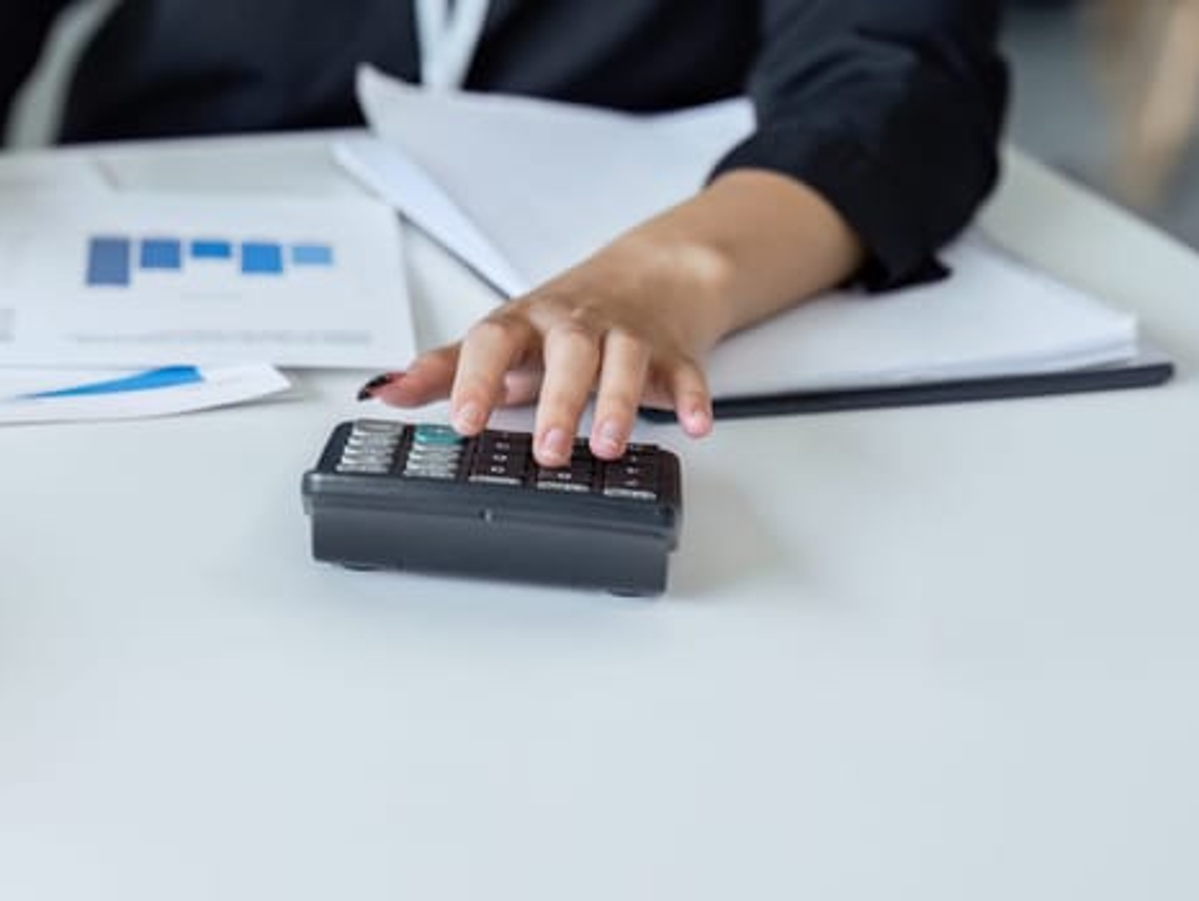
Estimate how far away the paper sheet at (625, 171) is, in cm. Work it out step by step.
Endpoints: (336, 147), (1168, 376)
Real size ≈ 37.1 cm
Size in the image = √((1168 − 336)² + (376 − 147)²) = 863 px
Focal length ≈ 1890 px
Distance = focal length × real size ÷ size in the image = 1890 × 37.1 ÷ 863 = 81.3 cm
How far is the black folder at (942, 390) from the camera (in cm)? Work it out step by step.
Endpoints: (713, 414), (1175, 366)
Real size ≈ 17.1 cm
Size in the image = √((1175 − 713)² + (414 − 366)²) = 464 px
Distance = focal length × real size ÷ size in the image = 1890 × 17.1 ÷ 464 = 69.7 cm
